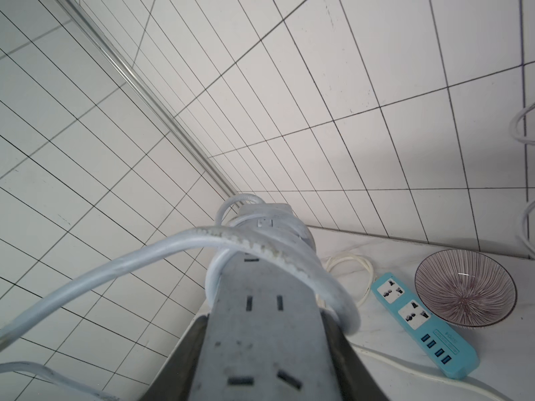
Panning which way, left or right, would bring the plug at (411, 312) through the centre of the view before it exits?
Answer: right
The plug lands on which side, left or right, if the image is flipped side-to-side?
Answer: left
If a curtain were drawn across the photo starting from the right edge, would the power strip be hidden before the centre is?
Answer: yes
